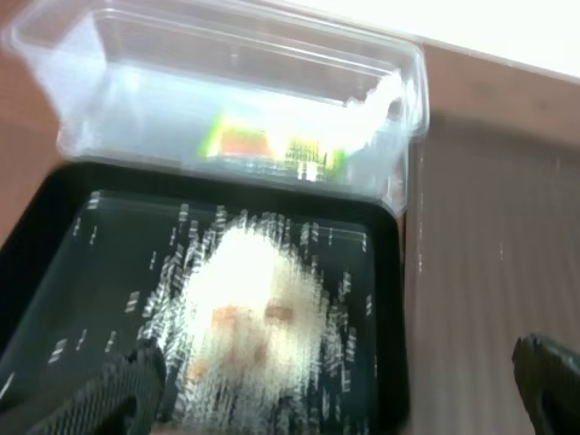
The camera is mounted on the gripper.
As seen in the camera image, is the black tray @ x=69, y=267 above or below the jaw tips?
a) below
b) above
b
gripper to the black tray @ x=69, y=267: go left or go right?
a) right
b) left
b
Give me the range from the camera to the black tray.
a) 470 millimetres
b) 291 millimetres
b
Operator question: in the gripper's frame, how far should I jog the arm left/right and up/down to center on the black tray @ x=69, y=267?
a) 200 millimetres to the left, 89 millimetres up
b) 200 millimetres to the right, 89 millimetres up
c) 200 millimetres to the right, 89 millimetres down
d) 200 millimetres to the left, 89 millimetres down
d
